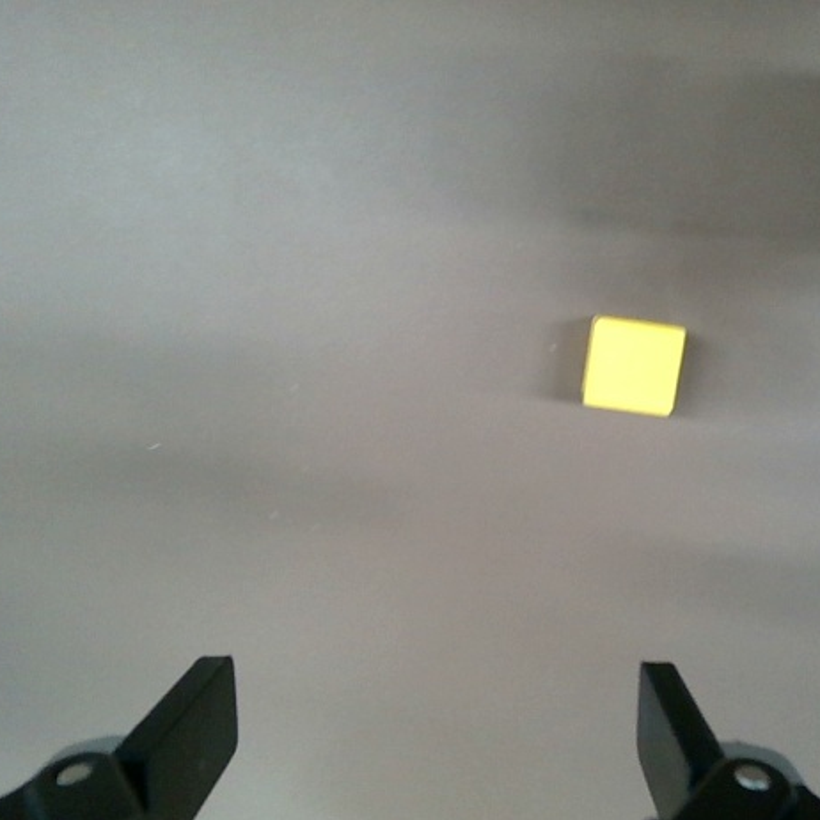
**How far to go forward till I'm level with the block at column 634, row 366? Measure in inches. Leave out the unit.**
9.0

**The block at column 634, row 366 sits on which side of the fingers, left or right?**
right

